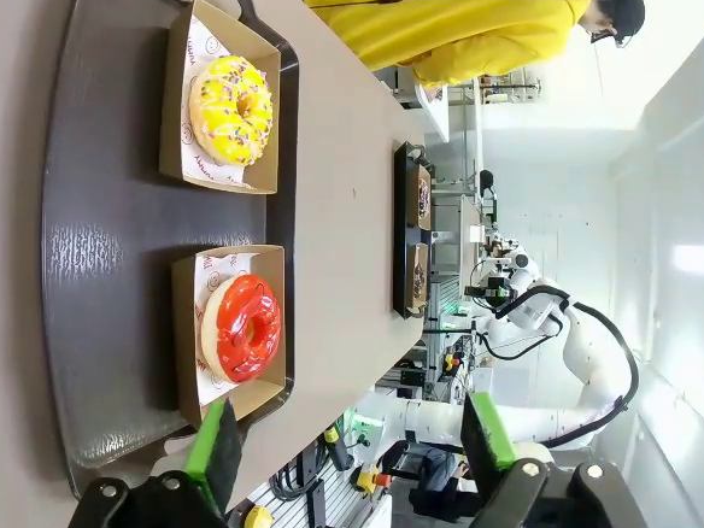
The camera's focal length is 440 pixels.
Query: Which is the more distant of the red donut near (247, 326) and the point at (621, 91)? Answer in JSON.
Result: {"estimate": "point at (621, 91)"}
Query: Which has more distance from the camera: the point at (52, 233) or the point at (369, 199)? Answer in JSON.
Result: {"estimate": "point at (369, 199)"}
Query: How far does the point at (656, 259) lie from the point of view of this shot, in centimetres? Answer in JSON.
Result: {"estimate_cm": 336.2}
Query: camera to the point at (151, 427) distance pls
(in centimetres) Answer in JSON.
Result: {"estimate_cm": 29.4}
Query: how far the point at (492, 464) from the red donut near (247, 326)
(in centimetres) Answer in JSON.
Result: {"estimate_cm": 28.9}
